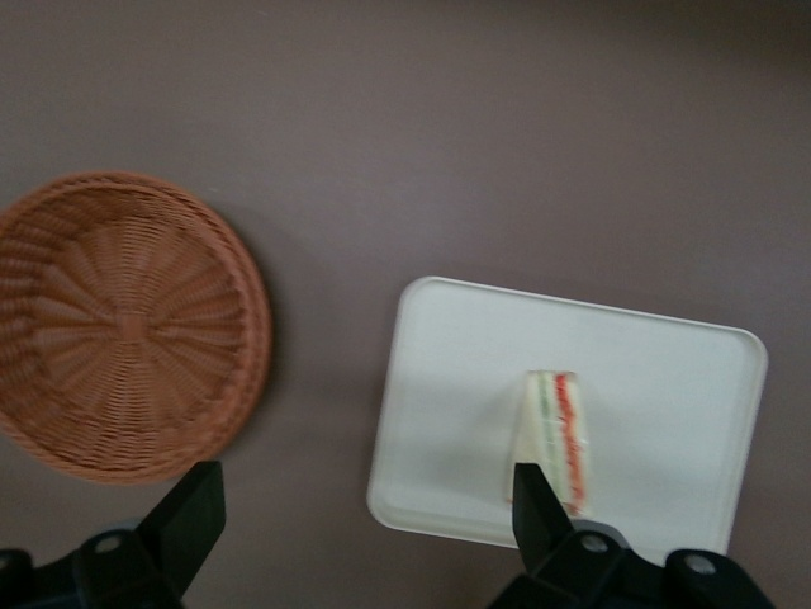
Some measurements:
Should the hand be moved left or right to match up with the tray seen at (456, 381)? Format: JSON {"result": "right"}
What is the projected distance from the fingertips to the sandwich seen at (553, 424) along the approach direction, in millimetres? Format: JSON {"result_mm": 287}
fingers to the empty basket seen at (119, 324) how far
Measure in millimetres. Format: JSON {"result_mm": 436}
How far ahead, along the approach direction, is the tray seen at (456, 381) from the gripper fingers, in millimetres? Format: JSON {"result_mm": 336}
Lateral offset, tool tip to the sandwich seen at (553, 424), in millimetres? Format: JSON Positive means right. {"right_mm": 150}
